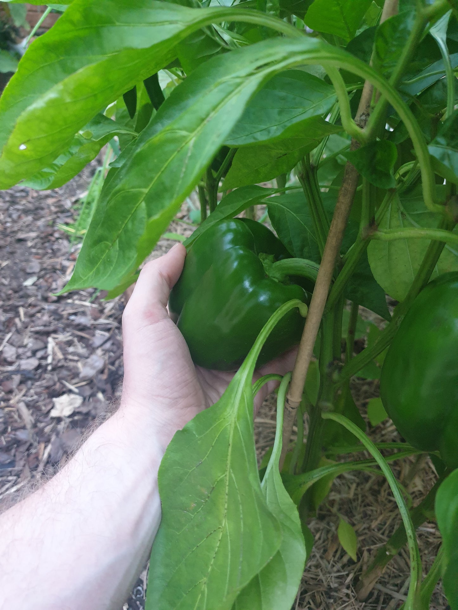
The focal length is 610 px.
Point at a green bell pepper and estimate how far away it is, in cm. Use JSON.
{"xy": [234, 295], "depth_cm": 34.5}
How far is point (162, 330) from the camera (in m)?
0.376
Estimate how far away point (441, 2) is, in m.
0.220
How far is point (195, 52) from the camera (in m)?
0.276
